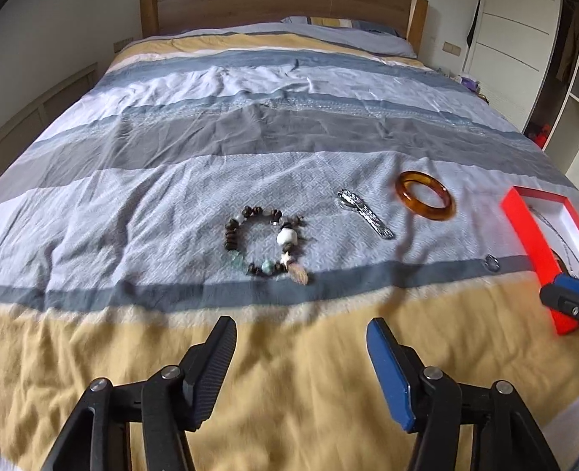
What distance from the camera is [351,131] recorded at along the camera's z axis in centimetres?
37.8

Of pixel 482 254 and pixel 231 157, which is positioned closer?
pixel 482 254

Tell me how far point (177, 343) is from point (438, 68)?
89.41 inches

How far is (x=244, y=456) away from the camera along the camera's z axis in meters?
0.110

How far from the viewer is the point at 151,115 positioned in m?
0.423

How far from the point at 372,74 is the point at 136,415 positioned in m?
0.913

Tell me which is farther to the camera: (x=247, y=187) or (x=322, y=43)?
(x=322, y=43)

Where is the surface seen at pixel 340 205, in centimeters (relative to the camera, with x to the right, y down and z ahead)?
(5.1, -3.0, 25.7)

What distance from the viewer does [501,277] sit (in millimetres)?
205

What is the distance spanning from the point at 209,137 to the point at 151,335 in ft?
0.930

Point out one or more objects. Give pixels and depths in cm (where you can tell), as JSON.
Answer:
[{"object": "striped bed", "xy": [253, 84], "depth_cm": 52.6}, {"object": "beaded bracelet", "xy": [264, 243]}]

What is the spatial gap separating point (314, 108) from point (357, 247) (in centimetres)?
32.6

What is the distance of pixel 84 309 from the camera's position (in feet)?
0.548

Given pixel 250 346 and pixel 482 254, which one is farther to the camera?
pixel 482 254

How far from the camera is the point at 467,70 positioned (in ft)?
4.564

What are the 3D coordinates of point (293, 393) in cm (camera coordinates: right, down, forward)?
(0.2, 9.9, 14.2)

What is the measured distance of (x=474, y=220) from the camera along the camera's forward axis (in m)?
0.257

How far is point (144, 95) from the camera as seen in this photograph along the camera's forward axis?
526 millimetres
